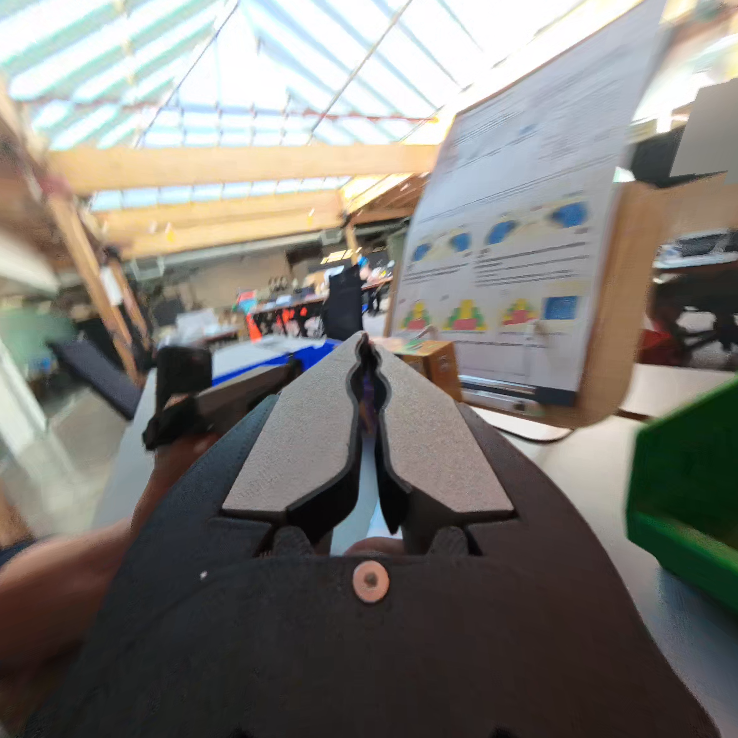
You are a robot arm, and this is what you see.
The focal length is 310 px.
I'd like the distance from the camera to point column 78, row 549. 0.228 meters
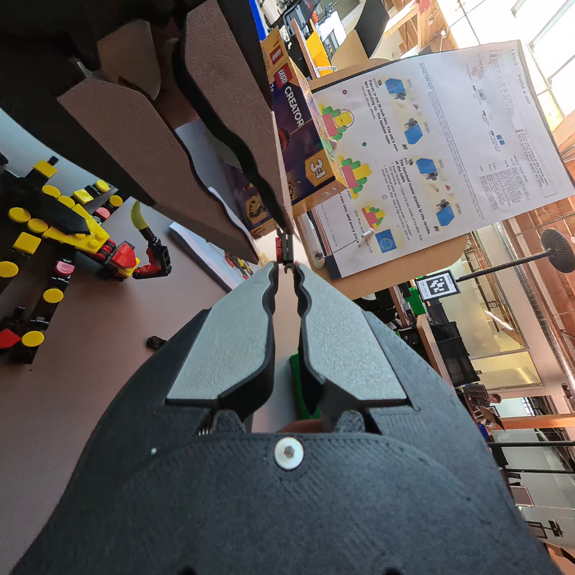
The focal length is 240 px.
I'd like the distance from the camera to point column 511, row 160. 0.389 meters
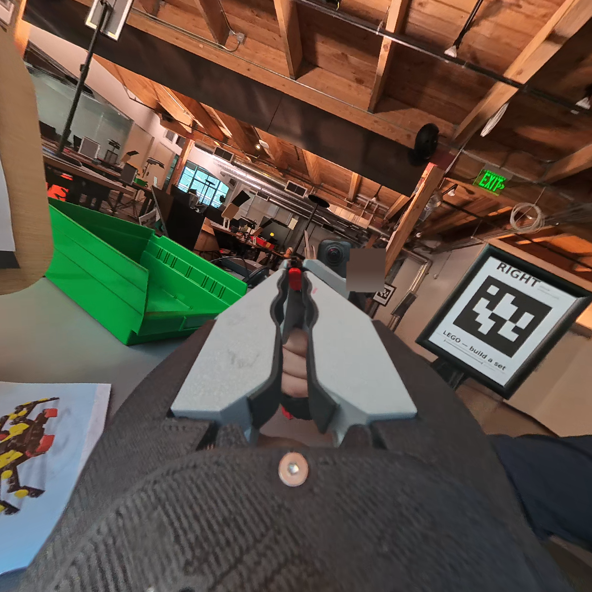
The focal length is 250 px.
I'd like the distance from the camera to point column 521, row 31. 2.116 meters
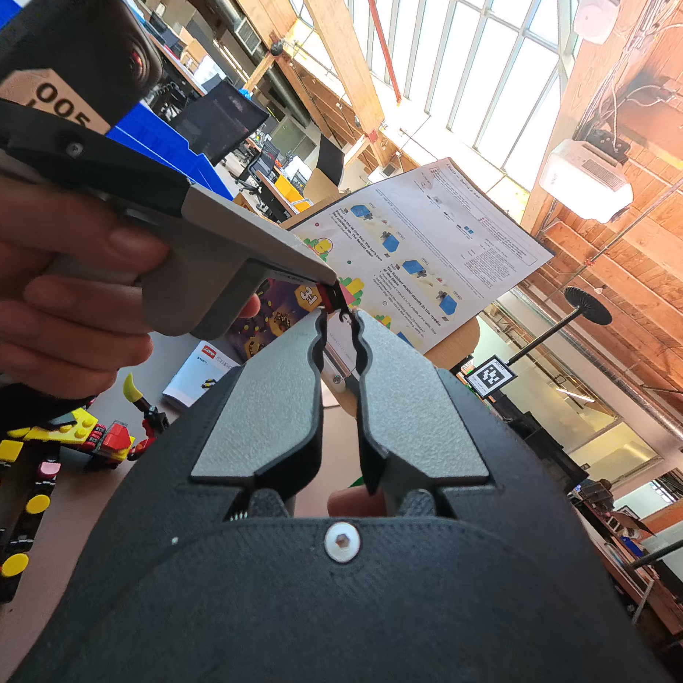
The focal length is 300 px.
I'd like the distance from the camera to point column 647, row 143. 2.451 meters
